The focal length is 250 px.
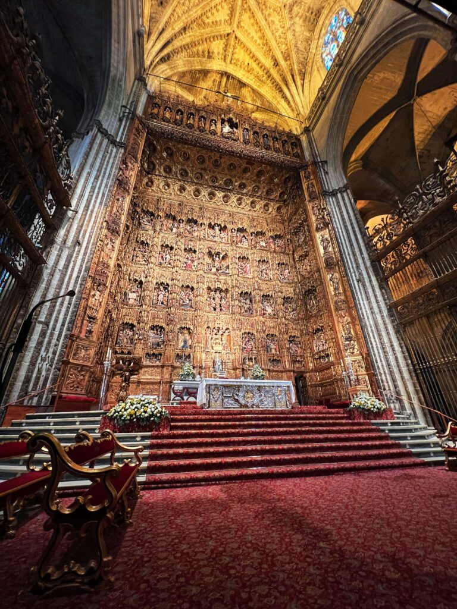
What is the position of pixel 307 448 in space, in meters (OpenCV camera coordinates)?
(1.72, 3.14, 5.48)

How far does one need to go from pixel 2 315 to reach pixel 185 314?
7.75 m

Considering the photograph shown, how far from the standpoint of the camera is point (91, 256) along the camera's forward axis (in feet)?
31.6

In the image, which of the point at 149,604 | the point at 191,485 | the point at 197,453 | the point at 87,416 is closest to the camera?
the point at 149,604

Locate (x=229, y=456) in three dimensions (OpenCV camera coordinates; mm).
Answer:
(30, 3071, 5082)

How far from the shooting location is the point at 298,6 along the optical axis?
748 inches

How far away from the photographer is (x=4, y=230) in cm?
646

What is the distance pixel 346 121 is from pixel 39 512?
20602 millimetres

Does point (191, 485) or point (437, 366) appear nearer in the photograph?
point (191, 485)

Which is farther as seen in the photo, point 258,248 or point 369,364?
point 258,248

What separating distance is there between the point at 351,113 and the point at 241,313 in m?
14.3

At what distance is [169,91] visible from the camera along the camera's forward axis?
19.9 meters

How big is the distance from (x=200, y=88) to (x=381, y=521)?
26059 mm

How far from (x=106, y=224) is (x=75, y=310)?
13.3ft

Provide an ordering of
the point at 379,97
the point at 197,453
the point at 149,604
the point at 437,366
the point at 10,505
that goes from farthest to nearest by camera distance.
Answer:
the point at 379,97 > the point at 437,366 > the point at 197,453 > the point at 10,505 > the point at 149,604

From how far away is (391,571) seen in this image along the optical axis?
185cm

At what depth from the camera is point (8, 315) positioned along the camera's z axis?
7062 millimetres

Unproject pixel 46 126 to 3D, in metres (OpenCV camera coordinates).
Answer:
(-5.46, -5.36, 7.56)

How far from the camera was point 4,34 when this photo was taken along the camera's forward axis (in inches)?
219

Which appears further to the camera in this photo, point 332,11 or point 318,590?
point 332,11

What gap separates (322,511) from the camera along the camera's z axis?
2.95 meters

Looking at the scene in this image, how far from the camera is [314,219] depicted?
14383 millimetres

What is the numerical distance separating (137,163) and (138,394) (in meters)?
11.6
